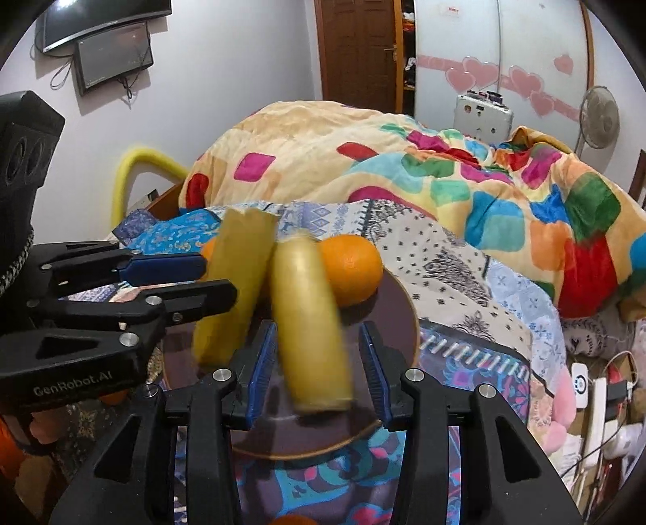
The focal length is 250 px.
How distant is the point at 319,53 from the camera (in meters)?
1.832

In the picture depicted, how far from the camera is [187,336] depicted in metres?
0.179

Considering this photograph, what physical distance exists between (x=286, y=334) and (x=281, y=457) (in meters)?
0.073

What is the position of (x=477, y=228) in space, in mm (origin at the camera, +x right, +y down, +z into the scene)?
(271, -66, 351)

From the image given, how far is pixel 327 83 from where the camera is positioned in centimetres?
207.7

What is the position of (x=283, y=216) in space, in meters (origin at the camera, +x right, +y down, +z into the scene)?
(-0.053, -0.084, 0.400)

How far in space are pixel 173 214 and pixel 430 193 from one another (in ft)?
2.219

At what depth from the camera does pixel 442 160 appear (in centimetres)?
50.2

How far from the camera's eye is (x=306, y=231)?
1.264 ft

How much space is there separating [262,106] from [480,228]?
1896 millimetres

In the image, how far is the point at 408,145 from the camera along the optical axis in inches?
23.70

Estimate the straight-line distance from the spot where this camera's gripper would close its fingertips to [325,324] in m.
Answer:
0.013

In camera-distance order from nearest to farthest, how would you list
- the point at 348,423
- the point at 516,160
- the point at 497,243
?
the point at 348,423 < the point at 497,243 < the point at 516,160

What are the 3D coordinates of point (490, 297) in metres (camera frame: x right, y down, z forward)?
(0.185, 0.032, 0.217)

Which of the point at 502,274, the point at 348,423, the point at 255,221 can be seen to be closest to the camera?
the point at 348,423

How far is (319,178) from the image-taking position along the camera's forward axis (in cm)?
45.0

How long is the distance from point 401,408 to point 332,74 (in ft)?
9.121

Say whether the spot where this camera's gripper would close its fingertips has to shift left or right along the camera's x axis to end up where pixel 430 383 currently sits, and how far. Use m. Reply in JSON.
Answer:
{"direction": "right", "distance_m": 0.036}

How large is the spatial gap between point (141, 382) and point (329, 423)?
0.106m

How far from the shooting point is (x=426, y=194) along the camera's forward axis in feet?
1.285

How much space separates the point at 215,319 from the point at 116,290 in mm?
217

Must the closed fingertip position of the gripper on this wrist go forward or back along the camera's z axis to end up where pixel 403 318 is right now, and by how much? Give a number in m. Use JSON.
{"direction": "forward", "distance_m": 0.043}

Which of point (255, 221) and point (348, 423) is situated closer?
point (348, 423)

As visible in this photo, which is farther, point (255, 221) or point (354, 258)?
point (354, 258)

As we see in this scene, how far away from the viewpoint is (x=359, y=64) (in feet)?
5.859

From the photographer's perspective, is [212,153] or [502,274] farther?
[212,153]

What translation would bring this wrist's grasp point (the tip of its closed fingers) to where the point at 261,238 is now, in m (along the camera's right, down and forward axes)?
(-0.035, -0.055, 0.023)
